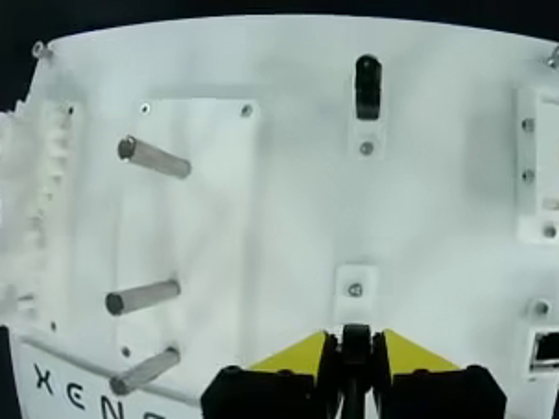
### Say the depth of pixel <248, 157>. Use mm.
154

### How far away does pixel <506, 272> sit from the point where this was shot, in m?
0.127

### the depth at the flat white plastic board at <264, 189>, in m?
0.152

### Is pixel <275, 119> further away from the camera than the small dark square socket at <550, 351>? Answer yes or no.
yes

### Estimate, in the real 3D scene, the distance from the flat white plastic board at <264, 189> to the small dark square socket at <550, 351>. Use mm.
124

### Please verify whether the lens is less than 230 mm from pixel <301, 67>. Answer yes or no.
yes

